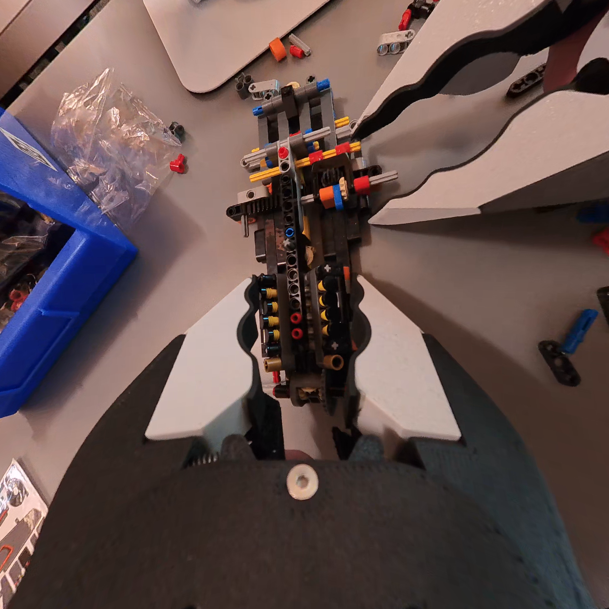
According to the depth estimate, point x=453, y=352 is 144 mm from the camera.
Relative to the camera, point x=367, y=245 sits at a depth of 164 mm.
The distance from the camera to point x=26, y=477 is 216 mm.
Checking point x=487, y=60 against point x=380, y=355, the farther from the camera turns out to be point x=487, y=60.
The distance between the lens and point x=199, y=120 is 214 mm.
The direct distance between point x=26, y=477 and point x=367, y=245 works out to 335 mm.
